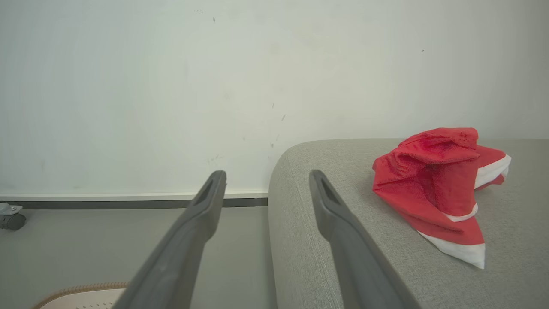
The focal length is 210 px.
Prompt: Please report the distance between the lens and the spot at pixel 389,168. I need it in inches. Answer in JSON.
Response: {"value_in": 10.4}

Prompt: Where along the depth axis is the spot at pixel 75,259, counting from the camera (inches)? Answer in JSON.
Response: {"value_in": 23.2}

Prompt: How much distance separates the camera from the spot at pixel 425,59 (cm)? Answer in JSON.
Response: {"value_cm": 55.5}

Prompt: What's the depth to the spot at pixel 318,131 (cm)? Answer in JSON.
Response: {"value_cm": 65.4}

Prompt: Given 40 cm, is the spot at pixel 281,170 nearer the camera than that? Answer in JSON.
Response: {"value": false}

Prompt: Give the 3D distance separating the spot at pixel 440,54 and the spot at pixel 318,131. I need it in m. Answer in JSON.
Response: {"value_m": 0.392}

